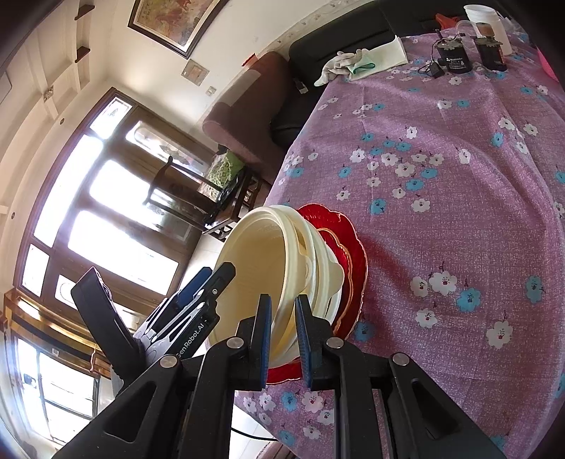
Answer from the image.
(1) Along the viewing direction, how far away is the surface at (216, 253)? Answer in a sentence.
Solution: It's roughly 229 centimetres from the lens.
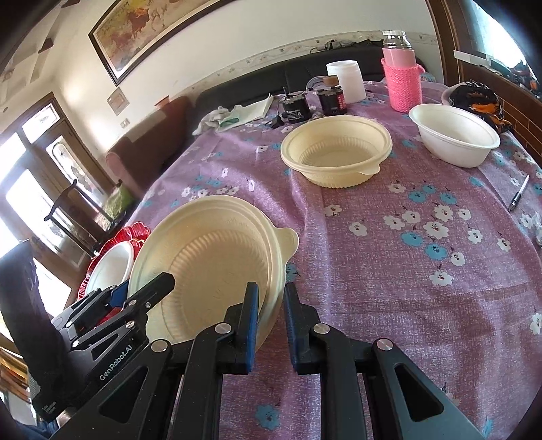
(2) Along the viewing direction, how far away is the surface at (332, 269)? Answer in a sentence.
Solution: It's roughly 18 centimetres from the lens.
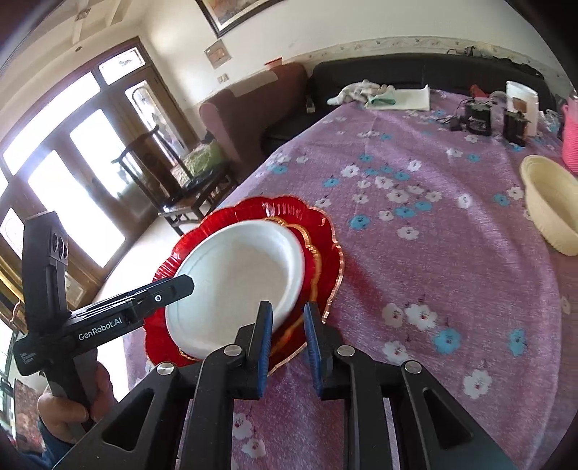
(3) Along the viewing direction, how far away is the surface at (130, 127)? Answer in a sentence.
Solution: It's roughly 203 centimetres from the lens.
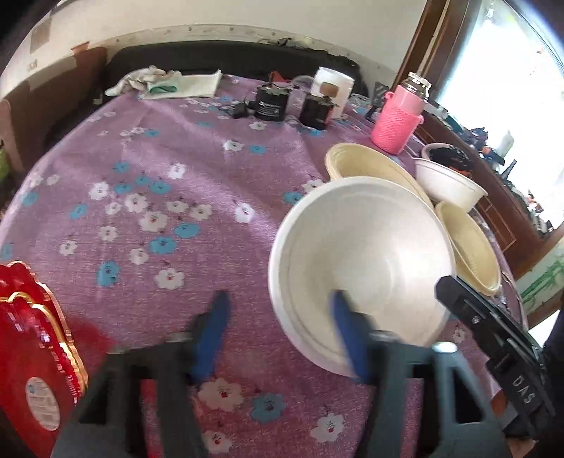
(4) Along the viewing direction, how far away is the surface at (452, 220)? Answer in a sentence.
Solution: It's roughly 25 centimetres from the lens.
